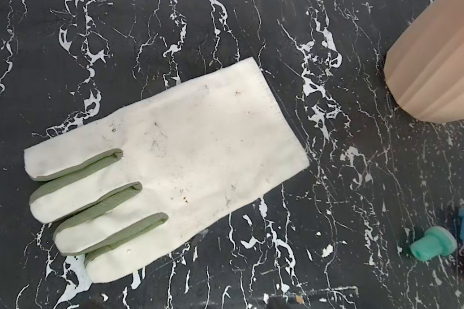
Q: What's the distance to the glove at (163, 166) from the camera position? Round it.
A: 29 cm
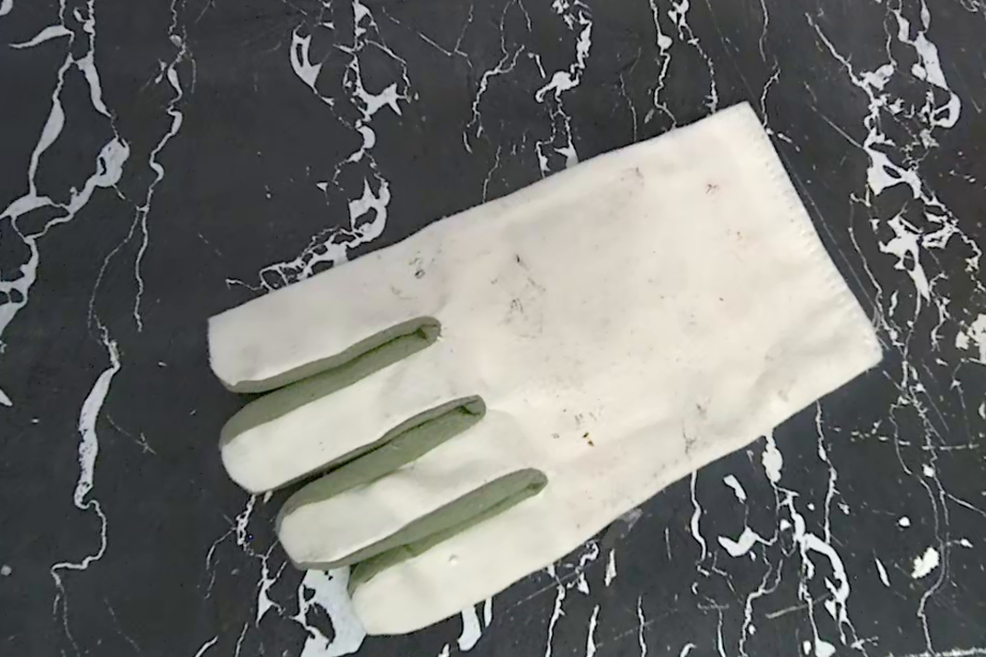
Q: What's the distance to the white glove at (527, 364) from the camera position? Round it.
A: 29 cm
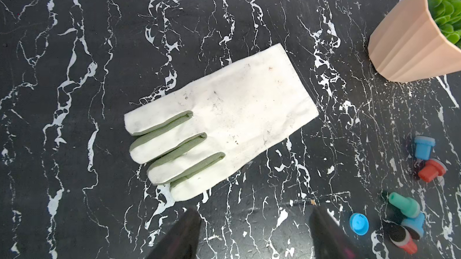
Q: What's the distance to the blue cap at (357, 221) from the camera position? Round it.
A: 29 cm
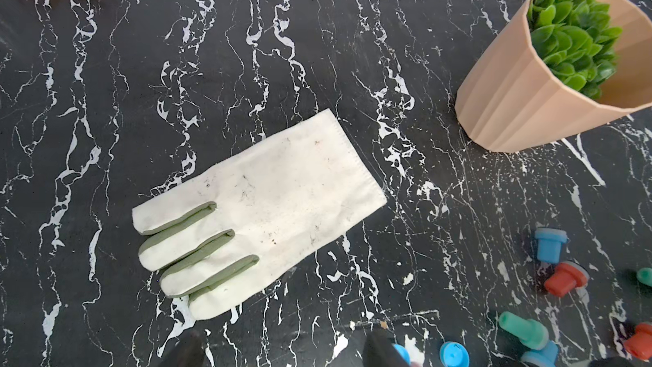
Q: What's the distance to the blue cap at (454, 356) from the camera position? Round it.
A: 28 cm
